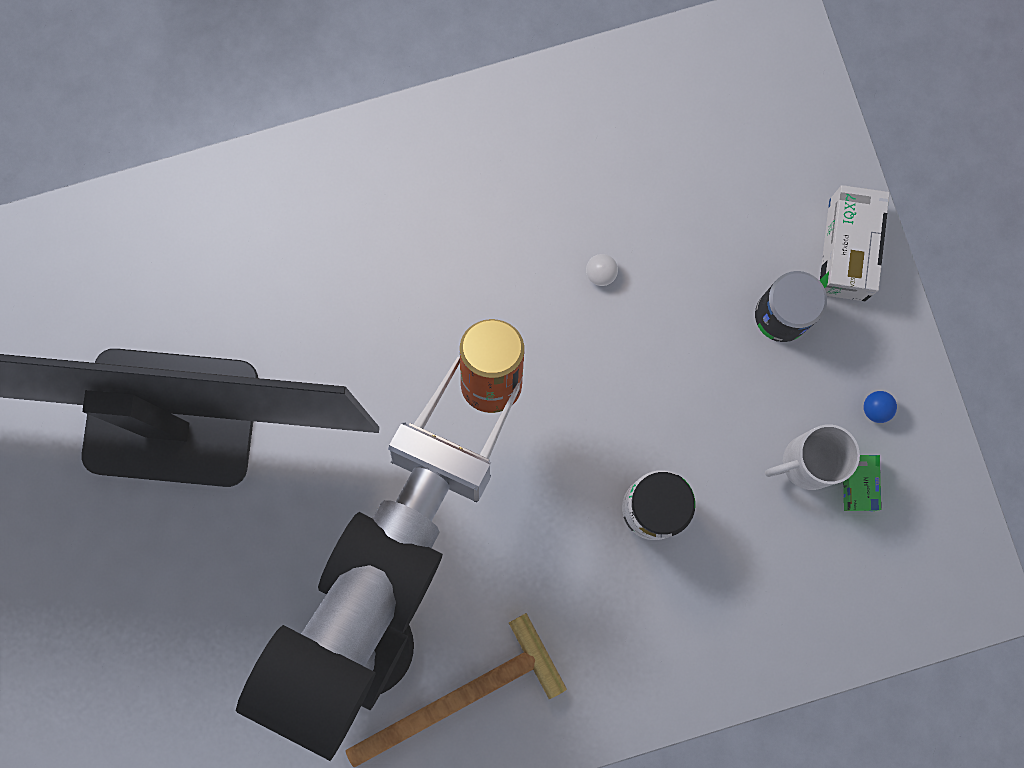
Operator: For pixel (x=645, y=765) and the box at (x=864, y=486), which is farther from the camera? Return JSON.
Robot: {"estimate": "pixel (x=645, y=765)"}
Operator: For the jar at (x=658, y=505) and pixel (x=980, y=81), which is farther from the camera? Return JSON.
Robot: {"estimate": "pixel (x=980, y=81)"}
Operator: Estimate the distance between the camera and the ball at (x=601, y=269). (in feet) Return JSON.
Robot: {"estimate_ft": 6}
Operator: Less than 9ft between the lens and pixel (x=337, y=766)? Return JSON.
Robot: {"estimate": true}
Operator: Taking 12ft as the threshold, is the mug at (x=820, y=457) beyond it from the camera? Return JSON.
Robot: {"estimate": false}
